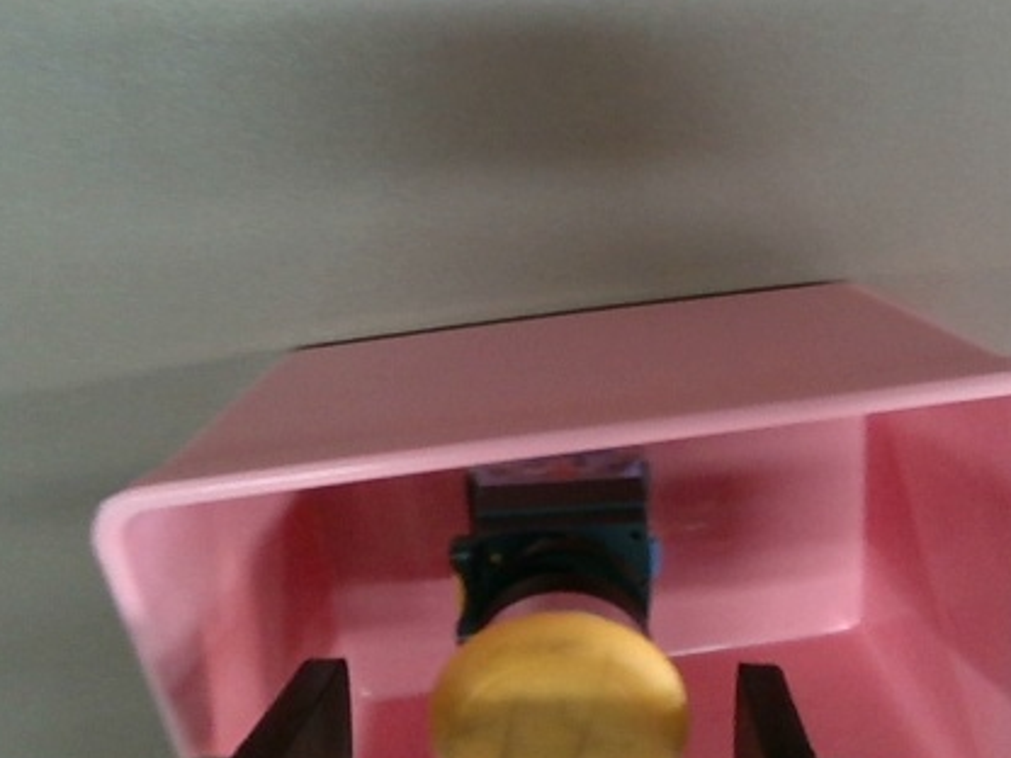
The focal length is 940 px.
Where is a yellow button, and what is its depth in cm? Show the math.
Location: (560, 708)
Edge pixels: (433, 722), (686, 722)
Size in pixels = 686 - 433 = 253 px
Actual size ≈ 3.7 cm
Distance = focal length × actual size / size in pixels = 940 × 3.7 / 253 = 13.7 cm
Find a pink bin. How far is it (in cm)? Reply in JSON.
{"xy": [866, 472], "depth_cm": 21.8}
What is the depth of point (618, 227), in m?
0.193
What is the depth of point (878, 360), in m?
0.150
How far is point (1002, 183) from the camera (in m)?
0.199
